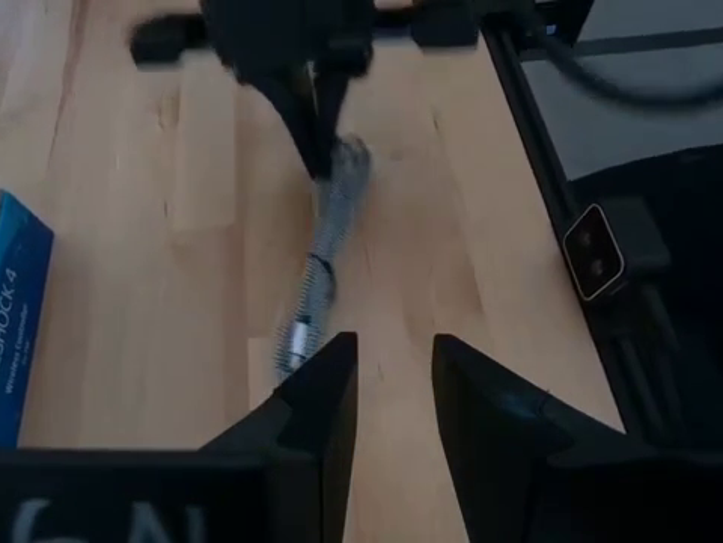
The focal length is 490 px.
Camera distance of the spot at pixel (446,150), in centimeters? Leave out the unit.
35
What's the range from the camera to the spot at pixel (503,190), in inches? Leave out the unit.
13
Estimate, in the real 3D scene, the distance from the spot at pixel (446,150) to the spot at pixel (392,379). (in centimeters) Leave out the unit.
17
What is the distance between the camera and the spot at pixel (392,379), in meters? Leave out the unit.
0.28
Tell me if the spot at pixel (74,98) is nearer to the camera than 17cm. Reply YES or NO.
NO
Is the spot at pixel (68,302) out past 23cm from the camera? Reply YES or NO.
YES
